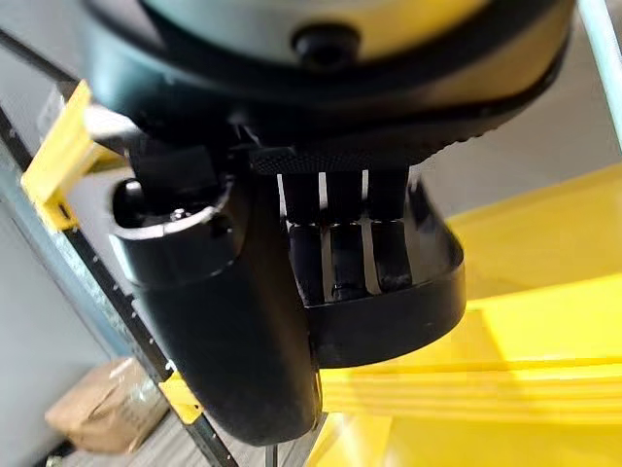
Pixel column 219, row 87 sits 0.047 m from the camera.
Between pixel column 400, row 300 and pixel column 341, row 49, the more distant from the lens is pixel column 400, row 300.
The distance between the lens and pixel column 299, row 325 is 0.074 m.
